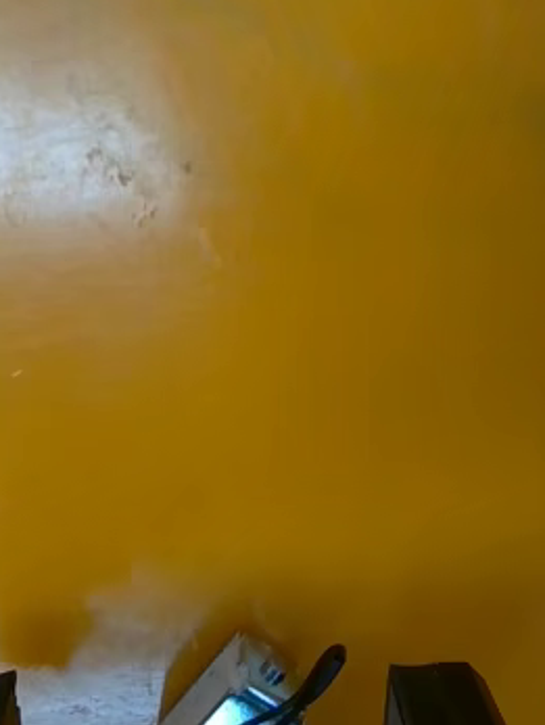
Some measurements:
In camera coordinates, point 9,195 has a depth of 96 mm.
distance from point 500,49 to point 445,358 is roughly 37 mm
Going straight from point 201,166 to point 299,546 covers 51 mm.
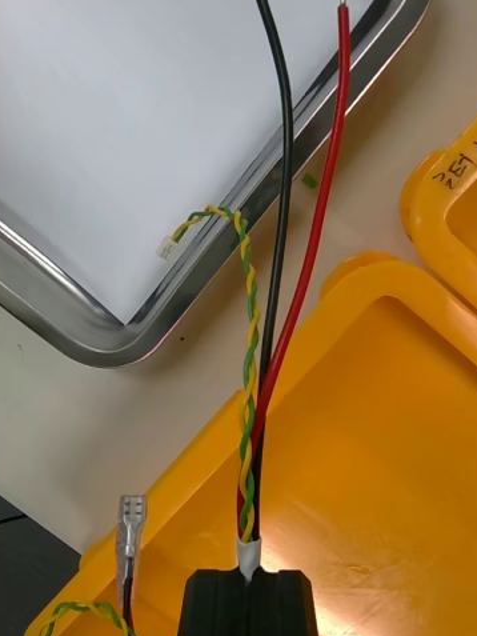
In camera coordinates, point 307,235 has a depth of 276 mm.
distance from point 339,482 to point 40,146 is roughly 251 mm
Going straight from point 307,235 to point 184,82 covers 96 mm.
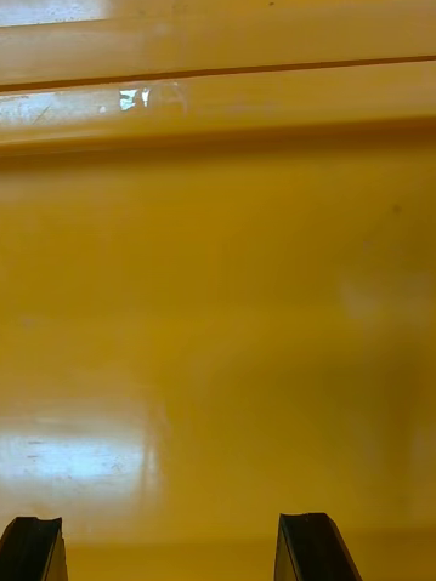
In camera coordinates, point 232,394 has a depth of 247 mm.
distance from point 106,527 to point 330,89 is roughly 254 mm
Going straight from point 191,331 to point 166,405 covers 44 mm.
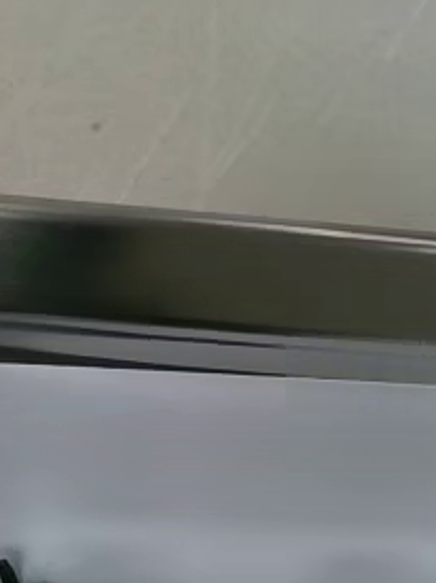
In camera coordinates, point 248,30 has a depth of 113 mm.
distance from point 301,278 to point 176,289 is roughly 13 mm
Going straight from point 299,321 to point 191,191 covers 33 mm.
